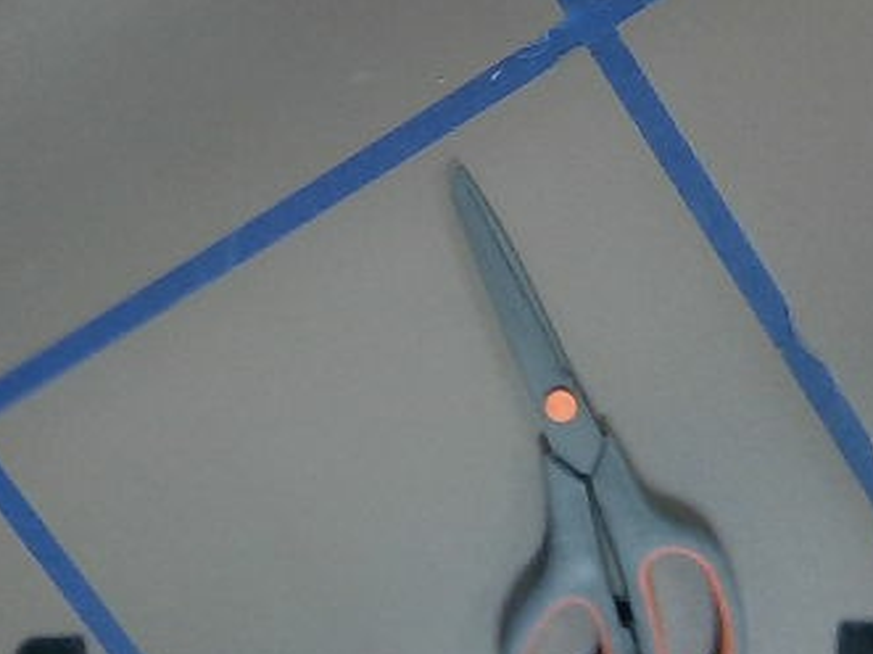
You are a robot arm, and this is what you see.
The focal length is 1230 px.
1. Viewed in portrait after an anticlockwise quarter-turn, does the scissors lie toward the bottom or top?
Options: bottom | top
top
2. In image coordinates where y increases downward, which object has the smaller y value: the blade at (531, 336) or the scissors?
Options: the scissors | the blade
the blade
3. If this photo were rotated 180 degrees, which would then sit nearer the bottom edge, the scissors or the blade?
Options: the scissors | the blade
the blade
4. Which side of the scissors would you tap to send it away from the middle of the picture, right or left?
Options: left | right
left
